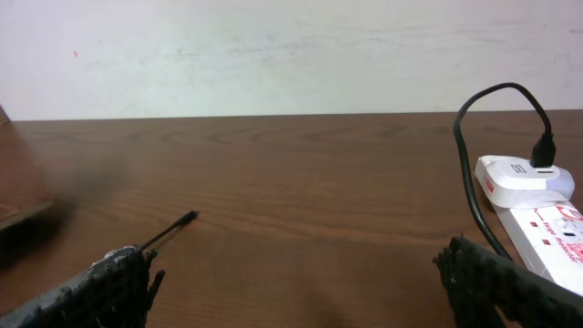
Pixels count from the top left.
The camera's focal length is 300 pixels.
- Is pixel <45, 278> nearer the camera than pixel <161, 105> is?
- Yes
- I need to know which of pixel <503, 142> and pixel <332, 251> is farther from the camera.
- Pixel <503, 142>
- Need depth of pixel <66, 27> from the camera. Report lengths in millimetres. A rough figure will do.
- 634 mm
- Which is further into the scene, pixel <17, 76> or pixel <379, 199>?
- Pixel <17, 76>
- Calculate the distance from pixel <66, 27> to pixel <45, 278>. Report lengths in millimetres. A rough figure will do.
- 561 mm
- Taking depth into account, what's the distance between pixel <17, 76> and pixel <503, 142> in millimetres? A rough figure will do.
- 1051 mm
